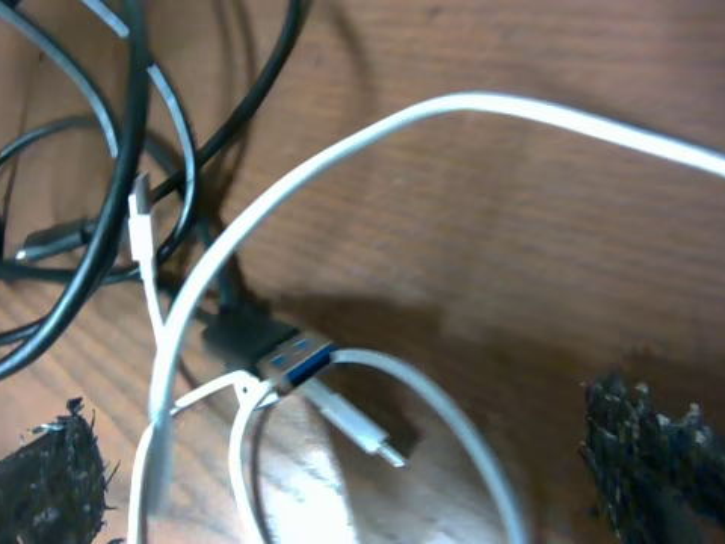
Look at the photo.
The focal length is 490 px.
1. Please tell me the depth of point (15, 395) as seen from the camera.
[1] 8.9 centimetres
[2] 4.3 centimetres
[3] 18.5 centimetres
3
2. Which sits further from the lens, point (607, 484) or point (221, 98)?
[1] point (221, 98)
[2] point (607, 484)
1
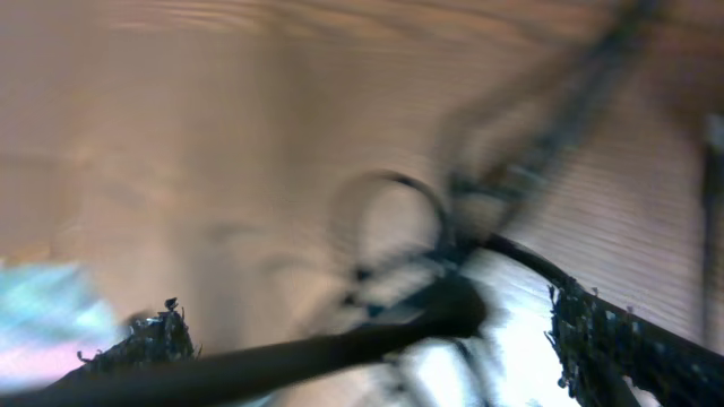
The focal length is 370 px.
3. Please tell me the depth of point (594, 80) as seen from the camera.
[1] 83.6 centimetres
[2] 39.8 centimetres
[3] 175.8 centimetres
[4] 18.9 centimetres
4
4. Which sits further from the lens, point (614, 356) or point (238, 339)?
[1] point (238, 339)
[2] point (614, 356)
1
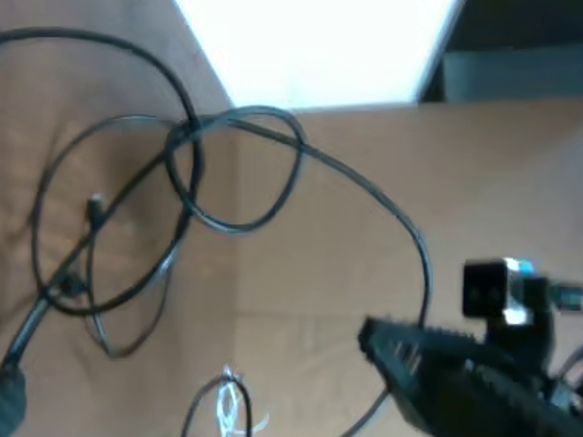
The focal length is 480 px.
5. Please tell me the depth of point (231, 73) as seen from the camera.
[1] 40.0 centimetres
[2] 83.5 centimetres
2
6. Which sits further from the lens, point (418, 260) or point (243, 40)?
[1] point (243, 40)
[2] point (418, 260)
2
